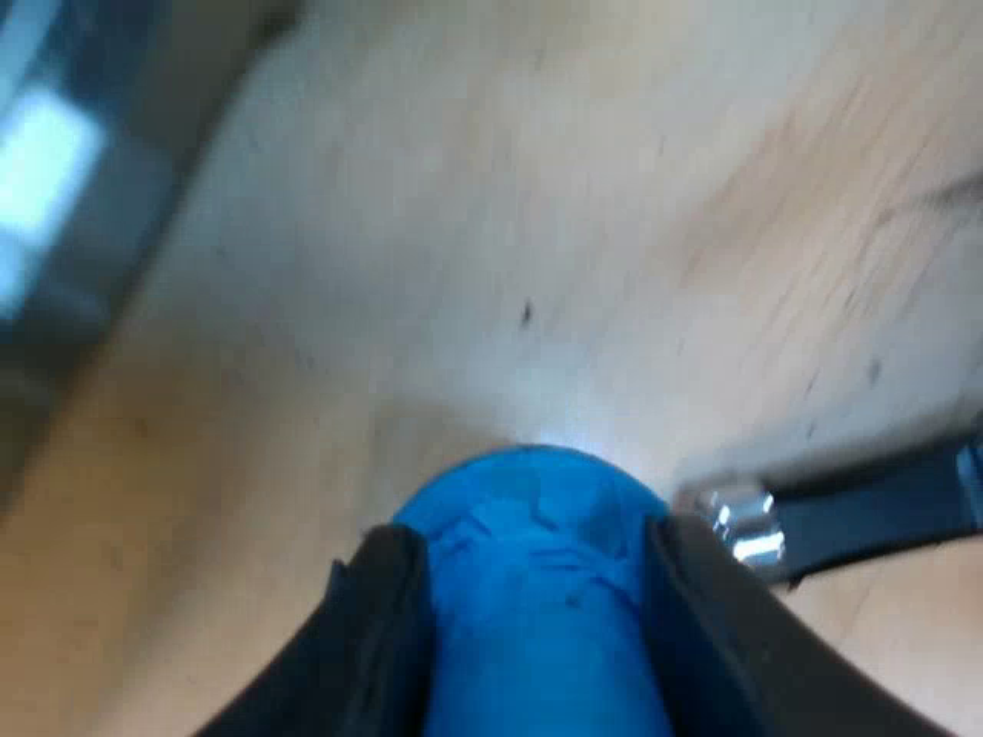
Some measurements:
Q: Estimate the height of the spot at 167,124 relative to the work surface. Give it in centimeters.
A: It's 3.7 centimeters up.
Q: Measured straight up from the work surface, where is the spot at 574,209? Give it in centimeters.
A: It's 0.0 centimeters up.
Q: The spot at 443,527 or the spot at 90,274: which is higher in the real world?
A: It's the spot at 443,527.
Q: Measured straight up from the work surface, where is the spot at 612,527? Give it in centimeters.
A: It's 9.2 centimeters up.
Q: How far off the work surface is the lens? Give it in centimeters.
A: It's 21.3 centimeters up.
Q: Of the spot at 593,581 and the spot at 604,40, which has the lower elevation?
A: The spot at 604,40 is lower.
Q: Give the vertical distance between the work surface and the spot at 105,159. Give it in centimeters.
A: It's 4.6 centimeters up.
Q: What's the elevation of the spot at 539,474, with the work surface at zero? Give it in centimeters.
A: Its height is 8.6 centimeters.
